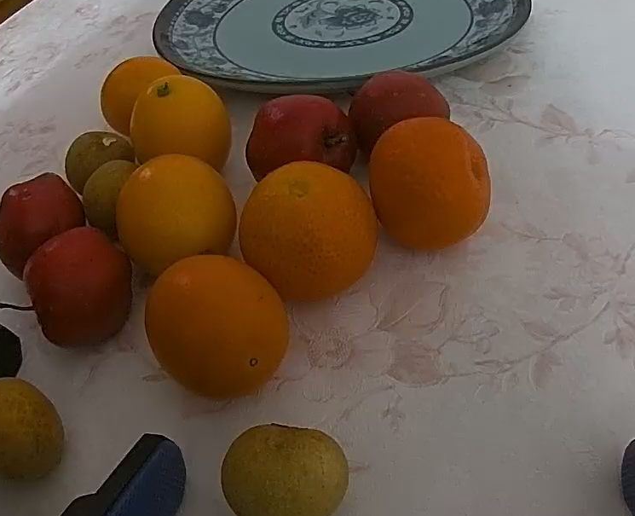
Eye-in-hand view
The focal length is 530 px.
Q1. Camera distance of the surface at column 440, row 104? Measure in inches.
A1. 6.0 inches

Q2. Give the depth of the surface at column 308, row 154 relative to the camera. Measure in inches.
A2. 5.7 inches

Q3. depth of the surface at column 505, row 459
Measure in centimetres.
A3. 10.6 centimetres

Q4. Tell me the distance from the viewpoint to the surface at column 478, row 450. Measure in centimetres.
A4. 10.9 centimetres

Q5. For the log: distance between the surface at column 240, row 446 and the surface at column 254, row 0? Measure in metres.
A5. 0.239 metres

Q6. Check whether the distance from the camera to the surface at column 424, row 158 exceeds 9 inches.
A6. no

